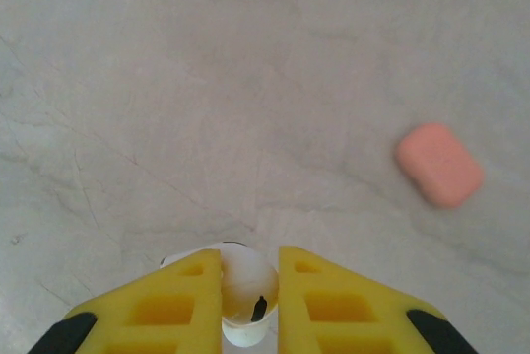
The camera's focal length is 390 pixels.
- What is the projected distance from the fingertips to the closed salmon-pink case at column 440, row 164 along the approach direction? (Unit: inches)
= 6.6
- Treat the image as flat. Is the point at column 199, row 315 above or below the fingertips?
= below
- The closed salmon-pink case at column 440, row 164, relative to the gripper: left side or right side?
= right
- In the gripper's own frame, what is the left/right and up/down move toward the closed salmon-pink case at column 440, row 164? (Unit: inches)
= right: 5.5, then down: 2.9
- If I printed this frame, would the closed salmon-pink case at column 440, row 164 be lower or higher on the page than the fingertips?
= higher
